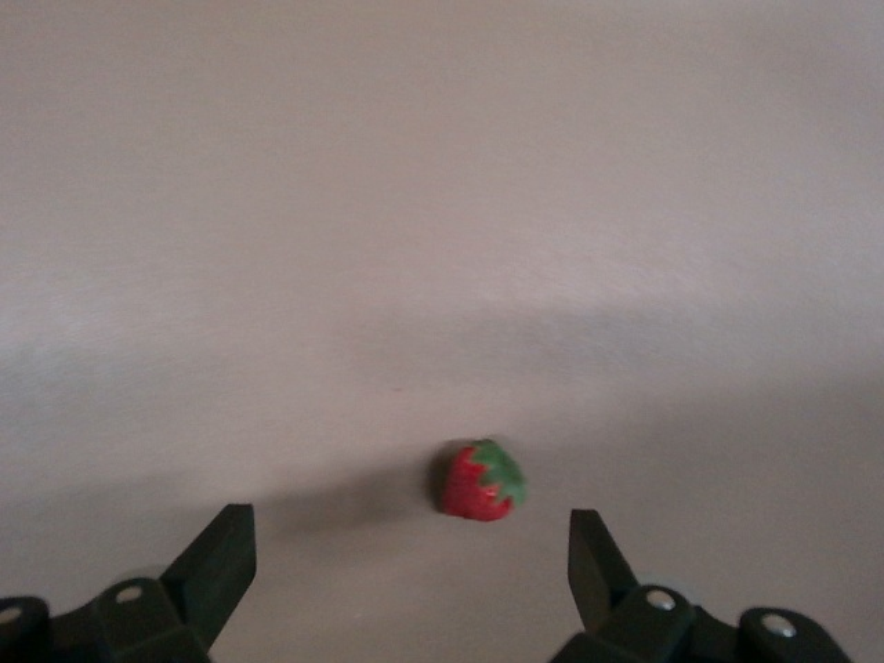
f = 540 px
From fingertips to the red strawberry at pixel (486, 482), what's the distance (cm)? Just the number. 5.3
